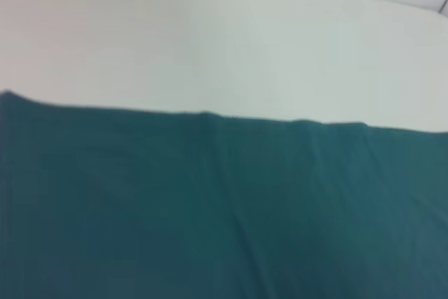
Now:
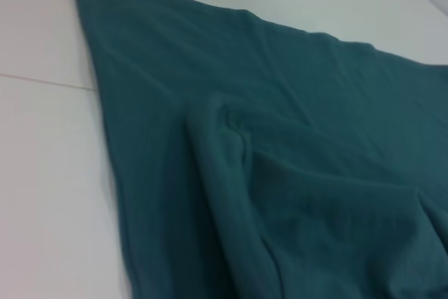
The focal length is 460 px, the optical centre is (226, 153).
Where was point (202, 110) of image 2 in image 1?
[115, 289]
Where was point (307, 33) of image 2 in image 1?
[283, 123]
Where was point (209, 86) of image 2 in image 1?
[135, 244]
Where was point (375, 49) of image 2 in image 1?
[368, 127]
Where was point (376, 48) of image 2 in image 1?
[369, 125]
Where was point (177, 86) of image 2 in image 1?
[91, 256]
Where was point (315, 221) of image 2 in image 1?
out of view
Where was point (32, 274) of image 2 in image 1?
out of view
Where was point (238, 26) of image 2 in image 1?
[194, 136]
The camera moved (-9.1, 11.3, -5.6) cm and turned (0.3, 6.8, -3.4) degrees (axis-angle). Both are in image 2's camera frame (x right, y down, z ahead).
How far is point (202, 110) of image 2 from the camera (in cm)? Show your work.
In image 1: (115, 289)
Lens distortion: small
With the camera's turn undone = (115, 289) rotated by (-0.3, -6.8, 3.4) degrees = (47, 288)
Disparity in y = 288 - 110 = 178 px
Pixels from centre = 288 - 153 = 135 px
Depth = (focal length × move down - pixels from centre × move ahead) / disparity = (460 × 11.3 - 135 × (-5.6)) / 178 = (5198 - (-756)) / 178 = 5954 / 178 = 33.4 cm
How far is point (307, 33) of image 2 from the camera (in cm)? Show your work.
In image 1: (283, 123)
Lens distortion: small
With the camera's turn undone = (283, 123) rotated by (-0.3, -6.8, 3.4) degrees = (230, 127)
Disparity in y = 127 - 33 = 94 px
Pixels from centre = 127 - 153 = -26 px
Depth = (focal length × move down - pixels from centre × move ahead) / disparity = (460 × 11.3 - (-26) × (-5.6)) / 94 = (5198 - 145.6) / 94 = 5052.4 / 94 = 53.7 cm
